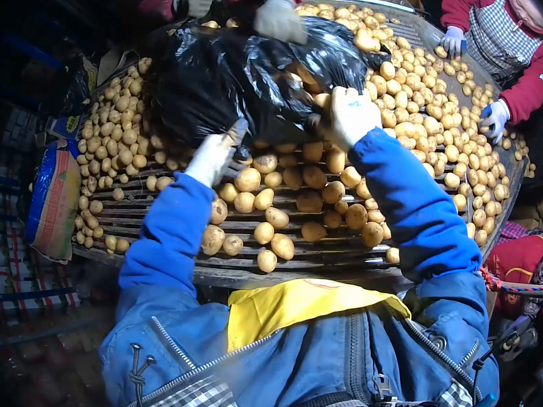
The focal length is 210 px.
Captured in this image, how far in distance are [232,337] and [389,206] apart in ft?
0.840

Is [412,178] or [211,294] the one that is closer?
[412,178]

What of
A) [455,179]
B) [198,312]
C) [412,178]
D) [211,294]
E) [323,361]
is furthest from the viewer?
[211,294]

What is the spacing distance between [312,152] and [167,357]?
460 mm

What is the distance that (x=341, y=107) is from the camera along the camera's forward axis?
30.1 centimetres

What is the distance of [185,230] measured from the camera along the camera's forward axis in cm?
30.0

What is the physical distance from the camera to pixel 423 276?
218 millimetres

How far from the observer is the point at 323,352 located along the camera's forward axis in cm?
13.1

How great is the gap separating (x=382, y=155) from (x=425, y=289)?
0.616 feet

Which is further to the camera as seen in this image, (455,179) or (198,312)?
(455,179)

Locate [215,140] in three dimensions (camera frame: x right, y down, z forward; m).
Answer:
(-0.101, -0.113, 0.362)

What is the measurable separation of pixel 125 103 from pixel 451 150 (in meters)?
1.070

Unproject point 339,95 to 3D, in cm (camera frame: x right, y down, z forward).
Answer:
(11.3, -18.1, 31.0)

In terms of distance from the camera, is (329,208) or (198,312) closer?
(198,312)

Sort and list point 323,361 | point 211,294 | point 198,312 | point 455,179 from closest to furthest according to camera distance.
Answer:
point 323,361 → point 198,312 → point 455,179 → point 211,294

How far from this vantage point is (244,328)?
7.51 inches

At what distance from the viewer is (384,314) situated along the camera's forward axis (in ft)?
0.563

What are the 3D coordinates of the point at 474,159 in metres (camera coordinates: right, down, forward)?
(0.606, -0.133, 0.402)

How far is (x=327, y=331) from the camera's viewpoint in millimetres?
151

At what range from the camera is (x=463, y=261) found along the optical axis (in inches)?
7.07

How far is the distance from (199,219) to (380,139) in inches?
11.77

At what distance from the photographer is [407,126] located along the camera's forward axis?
43.9 cm

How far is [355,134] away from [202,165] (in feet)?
0.814
